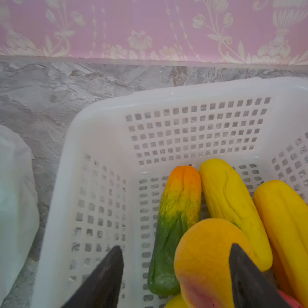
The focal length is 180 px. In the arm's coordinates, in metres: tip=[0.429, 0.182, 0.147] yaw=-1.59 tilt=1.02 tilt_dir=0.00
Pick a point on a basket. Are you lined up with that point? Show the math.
Basket: at (194, 90)
Spot straight below the gripper: (175, 258)
Error right in the image ≈ 0.022 m
Error up in the image ≈ 0.148 m
Image right, in the arm's axes = (cos(yaw), sin(yaw)) = (cos(-1.59), sin(-1.59)) = (-0.019, -1.000)
Image up, in the arm's axes = (-sin(yaw), cos(yaw)) = (1.000, -0.019)
Move = error right · image right + error up · image up = 0.022 · (-0.019, -1.000) + 0.148 · (1.000, -0.019) = (0.148, -0.025) m
Target = tip + move = (0.429, 0.182) + (0.148, -0.025) = (0.577, 0.157) m
Distance to move = √(0.148² + (-0.025)²) = 0.150 m
Lined up (within 0.02 m)? 0.150 ≥ 0.02, so no
